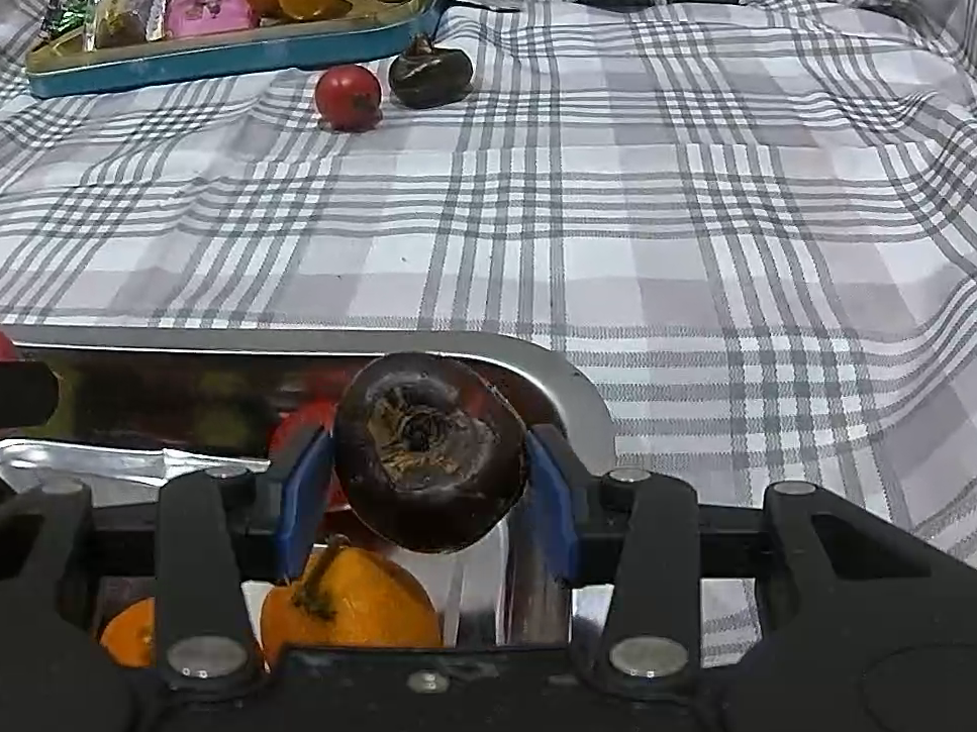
(1) After the wrist spins the camera 180 degrees about its viewing axis, where does the tray at pixel [158, 403] appear, left or right?
Solution: Right
(2) Laying a cloth over one half of the frame, right or left, which half leaves the part of the tray at pixel [158, 403] covered?
Solution: Left
